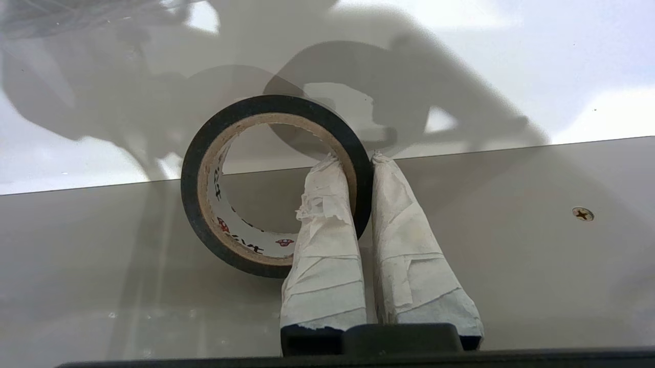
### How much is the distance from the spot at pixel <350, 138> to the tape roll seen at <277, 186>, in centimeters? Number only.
7.3

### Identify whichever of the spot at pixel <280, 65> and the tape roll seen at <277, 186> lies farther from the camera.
tape roll seen at <277, 186>

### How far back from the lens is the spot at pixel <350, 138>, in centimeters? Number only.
12.3

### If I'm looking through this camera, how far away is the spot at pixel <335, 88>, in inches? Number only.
6.2

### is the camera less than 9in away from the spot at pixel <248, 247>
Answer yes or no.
Yes.

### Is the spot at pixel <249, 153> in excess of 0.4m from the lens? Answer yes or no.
No.

